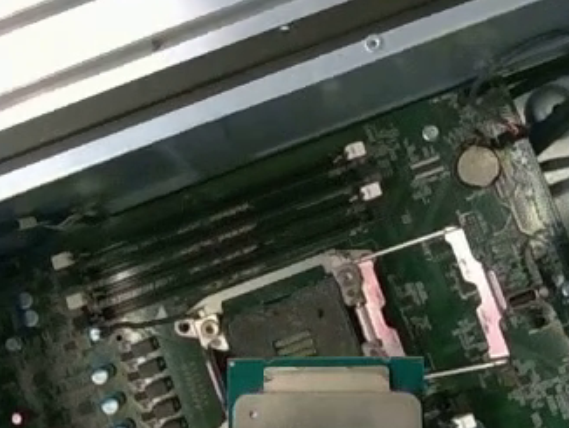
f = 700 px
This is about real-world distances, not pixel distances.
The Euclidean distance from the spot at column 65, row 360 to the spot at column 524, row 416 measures 22.3 cm.
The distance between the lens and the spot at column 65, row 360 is 33.7 cm.
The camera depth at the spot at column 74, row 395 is 33.6 cm.
